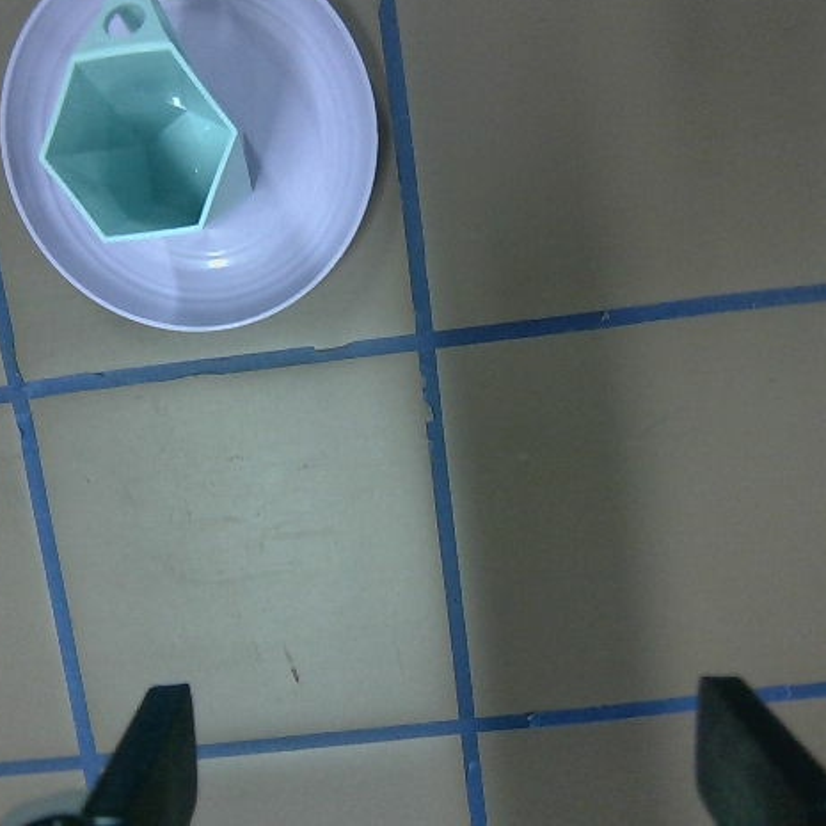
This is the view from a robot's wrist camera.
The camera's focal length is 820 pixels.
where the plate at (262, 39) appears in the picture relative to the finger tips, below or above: above
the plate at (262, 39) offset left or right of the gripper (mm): left: 76
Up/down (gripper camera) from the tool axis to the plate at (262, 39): up
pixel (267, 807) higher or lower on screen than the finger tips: lower
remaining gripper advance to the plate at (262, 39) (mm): 307
